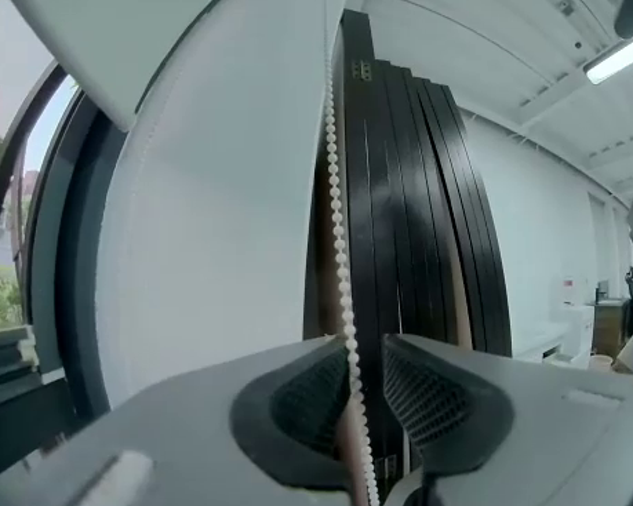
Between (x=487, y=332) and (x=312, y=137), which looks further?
(x=487, y=332)

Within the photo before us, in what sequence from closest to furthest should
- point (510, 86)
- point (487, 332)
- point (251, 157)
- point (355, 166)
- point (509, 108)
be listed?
point (251, 157)
point (355, 166)
point (487, 332)
point (510, 86)
point (509, 108)

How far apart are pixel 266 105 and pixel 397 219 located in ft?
0.92

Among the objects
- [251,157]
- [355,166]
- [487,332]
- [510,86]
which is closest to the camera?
[251,157]

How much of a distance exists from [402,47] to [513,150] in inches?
56.88

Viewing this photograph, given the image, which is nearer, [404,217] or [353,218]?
[353,218]

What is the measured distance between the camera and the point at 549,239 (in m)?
1.23

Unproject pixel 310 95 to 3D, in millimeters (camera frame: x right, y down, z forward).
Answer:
(-14, -190, 217)

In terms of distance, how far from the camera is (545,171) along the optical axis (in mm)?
1317

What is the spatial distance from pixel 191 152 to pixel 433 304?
439 millimetres

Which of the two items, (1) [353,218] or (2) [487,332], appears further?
(2) [487,332]

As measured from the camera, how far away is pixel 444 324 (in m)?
0.35

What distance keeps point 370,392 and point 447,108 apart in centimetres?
63.9

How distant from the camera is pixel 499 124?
127.5 centimetres

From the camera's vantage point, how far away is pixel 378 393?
0.808 feet

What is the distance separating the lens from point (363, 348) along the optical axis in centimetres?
23.8

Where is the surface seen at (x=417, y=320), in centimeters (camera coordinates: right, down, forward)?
(18.1, 12.8, 34.6)

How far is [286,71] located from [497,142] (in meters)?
2.14

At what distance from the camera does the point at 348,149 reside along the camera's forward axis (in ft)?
0.84

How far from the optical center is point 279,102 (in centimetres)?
21.4

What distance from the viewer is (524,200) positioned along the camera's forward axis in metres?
1.26

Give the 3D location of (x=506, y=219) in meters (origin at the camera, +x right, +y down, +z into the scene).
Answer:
(1.515, -0.251, 1.234)

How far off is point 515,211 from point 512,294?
716 mm
